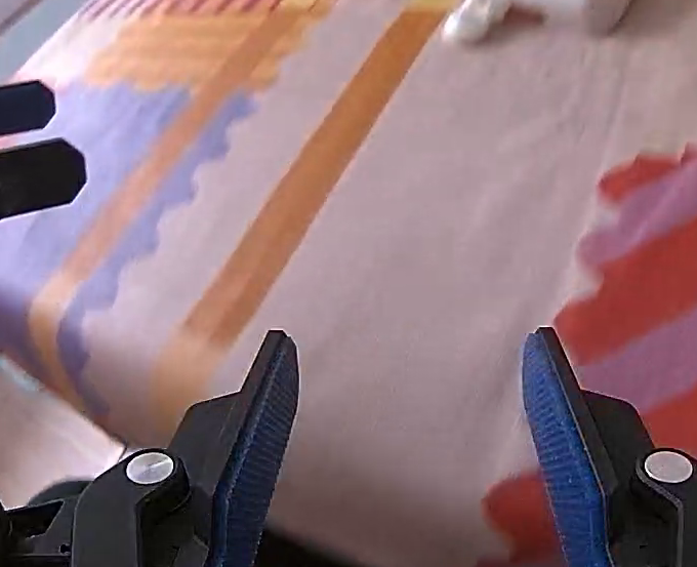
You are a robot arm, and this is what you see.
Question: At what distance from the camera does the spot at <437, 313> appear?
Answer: 7.6 in

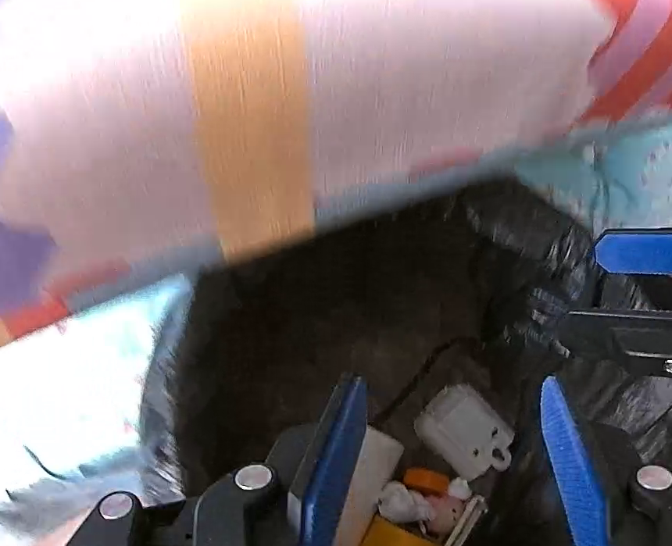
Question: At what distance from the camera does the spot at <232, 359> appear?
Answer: 7.9 in

